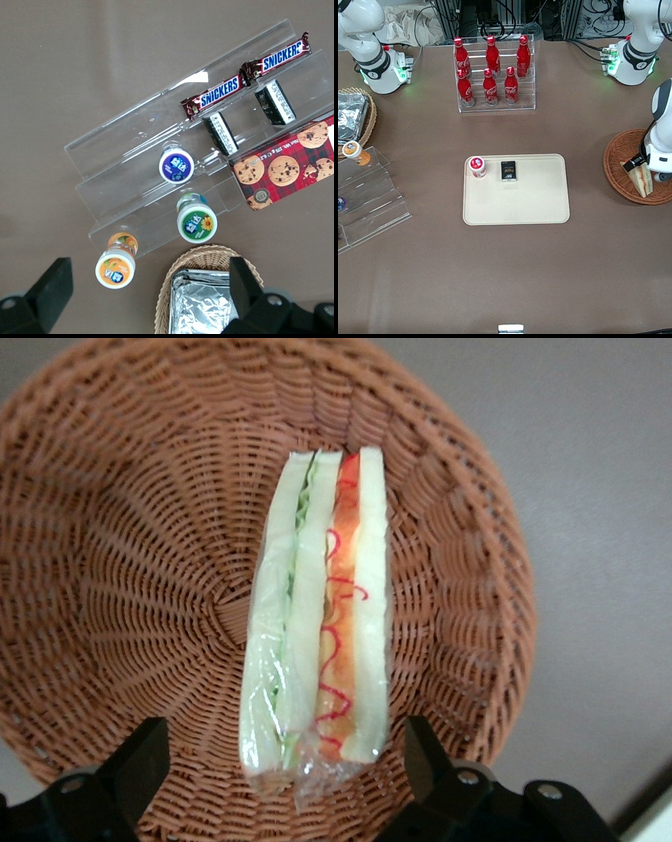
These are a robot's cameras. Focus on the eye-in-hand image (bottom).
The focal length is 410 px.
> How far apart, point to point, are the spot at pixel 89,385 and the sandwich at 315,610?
It comes to 150 mm.
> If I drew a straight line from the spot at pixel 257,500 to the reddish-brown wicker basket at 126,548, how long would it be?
My estimate is 84 mm.
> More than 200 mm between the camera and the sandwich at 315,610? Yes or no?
no
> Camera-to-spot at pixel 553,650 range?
About 245 mm.
